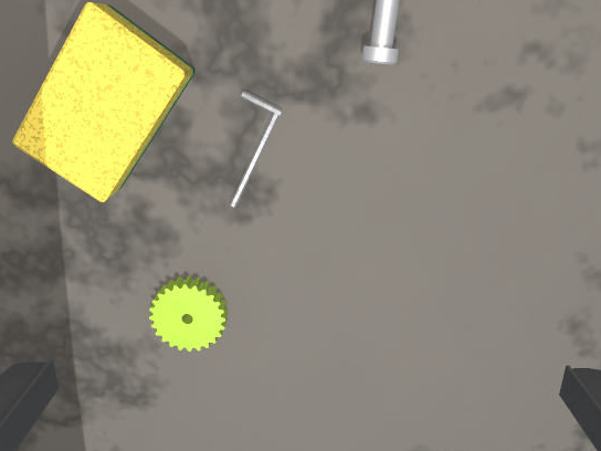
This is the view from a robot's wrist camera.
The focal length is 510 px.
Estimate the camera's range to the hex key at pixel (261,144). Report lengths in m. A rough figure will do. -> 0.30
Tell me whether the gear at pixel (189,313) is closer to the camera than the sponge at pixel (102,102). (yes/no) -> No
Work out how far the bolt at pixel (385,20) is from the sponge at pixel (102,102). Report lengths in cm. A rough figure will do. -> 15
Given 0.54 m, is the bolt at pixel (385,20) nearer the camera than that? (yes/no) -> Yes
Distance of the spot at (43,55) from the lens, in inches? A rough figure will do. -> 11
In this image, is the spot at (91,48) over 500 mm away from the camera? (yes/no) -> No
